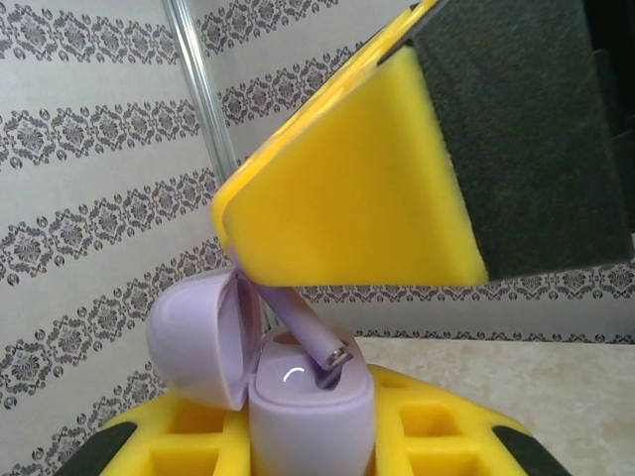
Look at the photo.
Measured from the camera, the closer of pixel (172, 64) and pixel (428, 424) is pixel (428, 424).
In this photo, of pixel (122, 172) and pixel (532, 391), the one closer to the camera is pixel (532, 391).
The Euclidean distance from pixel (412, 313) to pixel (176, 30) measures 0.70 m.
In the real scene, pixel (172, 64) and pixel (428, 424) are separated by 0.81 m, point to point.
